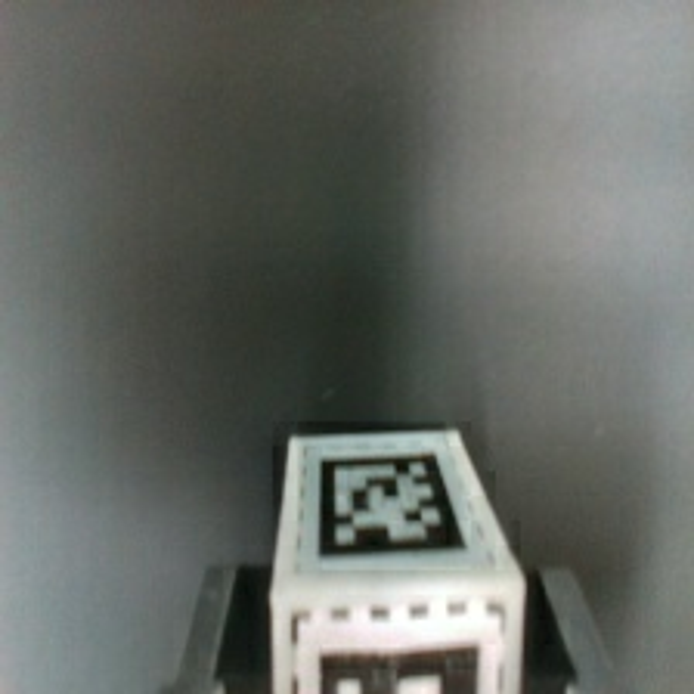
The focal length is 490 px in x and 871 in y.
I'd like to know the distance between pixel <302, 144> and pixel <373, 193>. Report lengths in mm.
Roughly 15 mm.
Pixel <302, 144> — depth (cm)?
Roughly 9.7 cm.
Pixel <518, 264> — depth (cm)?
Roughly 10.2 cm.
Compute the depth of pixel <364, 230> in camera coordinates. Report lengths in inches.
Roughly 3.9 in.
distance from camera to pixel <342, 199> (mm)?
Roughly 99 mm.
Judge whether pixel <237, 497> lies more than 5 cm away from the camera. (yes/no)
Yes.
